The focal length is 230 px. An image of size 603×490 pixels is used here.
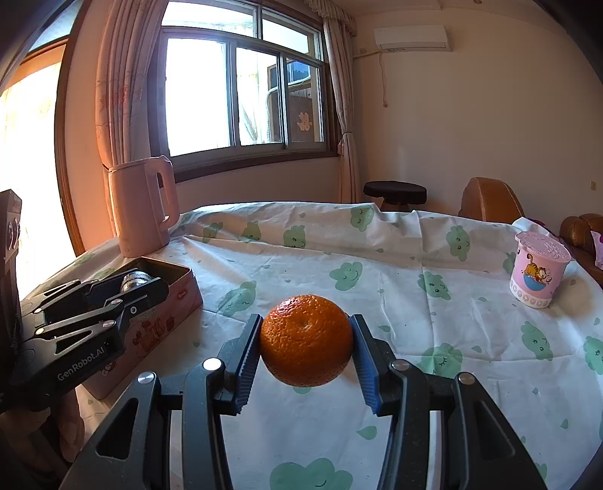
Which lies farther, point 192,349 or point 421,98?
point 421,98

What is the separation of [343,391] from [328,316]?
103 millimetres

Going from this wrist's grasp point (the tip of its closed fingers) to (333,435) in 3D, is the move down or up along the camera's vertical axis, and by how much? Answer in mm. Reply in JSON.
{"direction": "down", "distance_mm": 87}

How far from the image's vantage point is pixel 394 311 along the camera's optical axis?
0.24 metres

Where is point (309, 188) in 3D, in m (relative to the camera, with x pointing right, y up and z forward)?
(0.049, 0.641, 2.011)

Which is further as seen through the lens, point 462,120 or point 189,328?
point 462,120

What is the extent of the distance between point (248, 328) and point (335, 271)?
0.800 feet

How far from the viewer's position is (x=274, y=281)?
12.53 inches

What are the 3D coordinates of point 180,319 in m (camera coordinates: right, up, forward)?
(-0.149, -0.071, 0.243)

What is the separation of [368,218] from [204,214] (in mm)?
362

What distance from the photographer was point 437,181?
1997 mm

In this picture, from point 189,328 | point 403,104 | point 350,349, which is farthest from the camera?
point 403,104

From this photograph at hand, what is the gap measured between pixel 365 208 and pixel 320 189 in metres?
1.82

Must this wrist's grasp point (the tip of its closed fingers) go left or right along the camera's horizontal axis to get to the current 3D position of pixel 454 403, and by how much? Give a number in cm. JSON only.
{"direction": "right", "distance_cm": 5.1}

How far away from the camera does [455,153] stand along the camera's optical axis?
1753 millimetres

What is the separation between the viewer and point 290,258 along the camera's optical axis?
377 mm

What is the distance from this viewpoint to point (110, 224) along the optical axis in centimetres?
83.4

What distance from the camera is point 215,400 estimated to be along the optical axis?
0.06 metres

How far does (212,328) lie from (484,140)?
8.341 ft

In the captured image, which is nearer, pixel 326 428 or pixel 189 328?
pixel 326 428

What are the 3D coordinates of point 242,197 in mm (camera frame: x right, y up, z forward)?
(-418, 418, 1485)

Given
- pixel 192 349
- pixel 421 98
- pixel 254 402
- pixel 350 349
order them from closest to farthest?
1. pixel 350 349
2. pixel 254 402
3. pixel 192 349
4. pixel 421 98

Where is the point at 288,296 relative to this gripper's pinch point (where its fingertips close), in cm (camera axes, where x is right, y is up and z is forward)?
(-2.0, -0.9, 15.5)

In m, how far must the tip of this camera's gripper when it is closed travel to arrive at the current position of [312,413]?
0.08

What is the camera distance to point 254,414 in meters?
0.15

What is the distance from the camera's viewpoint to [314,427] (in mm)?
136

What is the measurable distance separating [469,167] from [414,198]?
2.555ft
